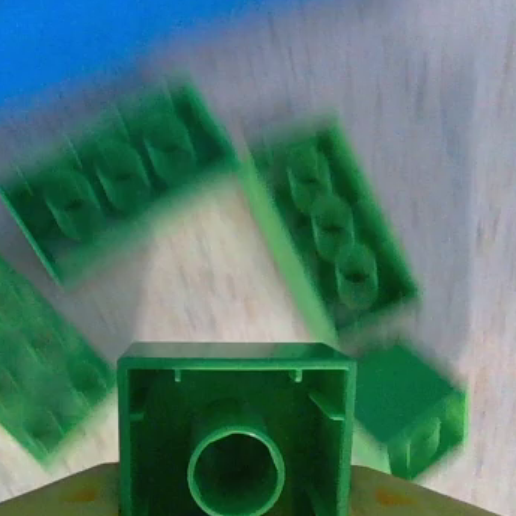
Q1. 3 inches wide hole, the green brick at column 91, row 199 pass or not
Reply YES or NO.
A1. YES

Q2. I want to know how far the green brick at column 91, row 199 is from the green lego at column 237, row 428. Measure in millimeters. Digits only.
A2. 104

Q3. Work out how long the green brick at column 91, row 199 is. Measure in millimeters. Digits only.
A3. 63

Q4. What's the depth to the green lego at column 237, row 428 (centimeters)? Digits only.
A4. 7.9

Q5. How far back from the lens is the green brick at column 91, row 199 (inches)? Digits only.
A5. 6.5

